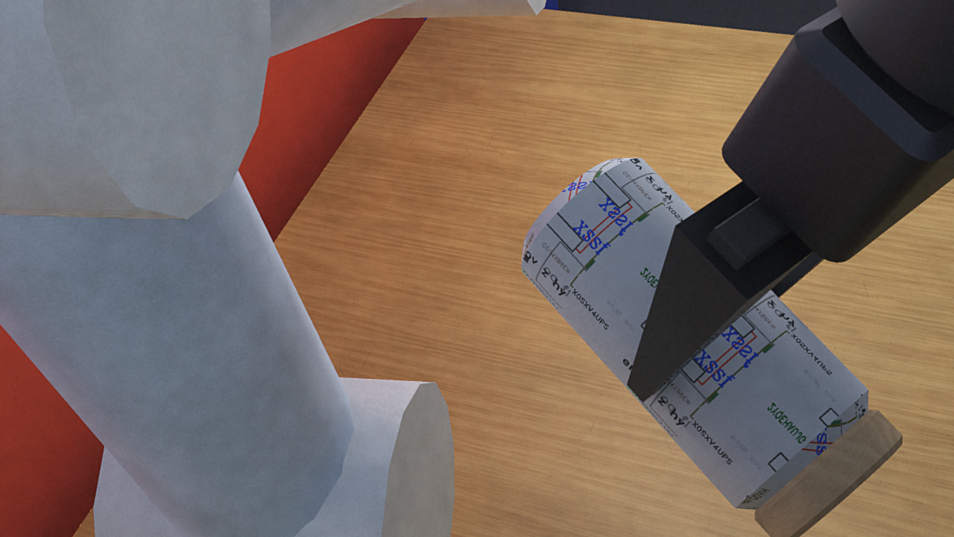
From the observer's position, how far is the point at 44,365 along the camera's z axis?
34.4 centimetres

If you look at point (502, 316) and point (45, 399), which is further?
point (502, 316)

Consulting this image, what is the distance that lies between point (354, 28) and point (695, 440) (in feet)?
2.12

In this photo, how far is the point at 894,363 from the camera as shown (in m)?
0.70

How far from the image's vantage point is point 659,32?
95.7 cm

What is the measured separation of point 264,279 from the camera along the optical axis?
1.184 ft

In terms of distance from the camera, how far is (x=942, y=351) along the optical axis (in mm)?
700

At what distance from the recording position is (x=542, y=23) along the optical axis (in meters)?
0.99

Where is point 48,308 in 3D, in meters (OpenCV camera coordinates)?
(-0.113, 0.011, 0.312)

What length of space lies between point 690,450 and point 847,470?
0.05 metres

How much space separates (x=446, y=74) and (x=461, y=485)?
1.295ft

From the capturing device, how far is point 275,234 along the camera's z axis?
0.91 metres

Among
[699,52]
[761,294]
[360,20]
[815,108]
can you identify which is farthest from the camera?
[699,52]

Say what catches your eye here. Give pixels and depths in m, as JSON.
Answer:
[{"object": "jar", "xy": [737, 391], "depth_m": 0.383}]

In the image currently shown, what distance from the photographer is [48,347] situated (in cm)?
33.0

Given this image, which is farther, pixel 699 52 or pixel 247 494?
pixel 699 52

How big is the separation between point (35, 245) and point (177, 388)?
74 mm

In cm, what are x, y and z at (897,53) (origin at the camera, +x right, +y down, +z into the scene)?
(9.3, -4.8, 26.2)
